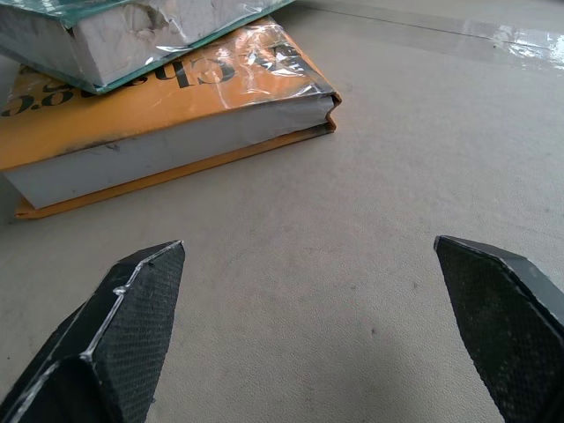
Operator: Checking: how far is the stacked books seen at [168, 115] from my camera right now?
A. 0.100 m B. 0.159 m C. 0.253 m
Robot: B
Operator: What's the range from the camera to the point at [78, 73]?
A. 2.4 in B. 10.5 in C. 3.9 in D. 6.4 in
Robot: D
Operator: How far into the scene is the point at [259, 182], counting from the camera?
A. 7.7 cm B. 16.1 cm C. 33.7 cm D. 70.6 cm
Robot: B
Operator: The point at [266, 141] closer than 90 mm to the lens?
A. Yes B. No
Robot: B
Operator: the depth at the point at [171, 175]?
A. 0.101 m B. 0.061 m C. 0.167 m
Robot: C
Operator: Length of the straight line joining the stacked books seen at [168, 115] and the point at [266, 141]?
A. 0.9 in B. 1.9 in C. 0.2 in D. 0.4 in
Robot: B
